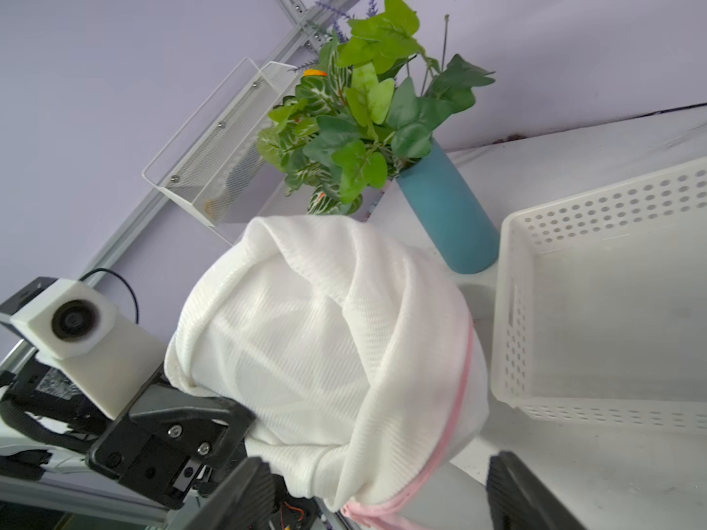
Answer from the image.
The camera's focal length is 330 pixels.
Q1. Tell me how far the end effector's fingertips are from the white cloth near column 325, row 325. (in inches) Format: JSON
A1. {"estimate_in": 2.5}

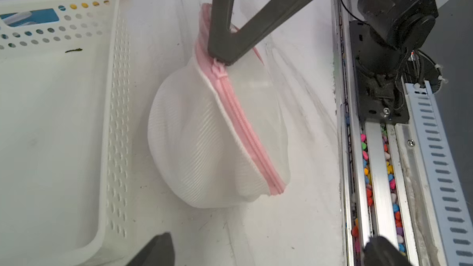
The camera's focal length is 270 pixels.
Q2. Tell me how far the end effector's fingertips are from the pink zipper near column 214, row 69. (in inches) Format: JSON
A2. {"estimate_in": 3.6}

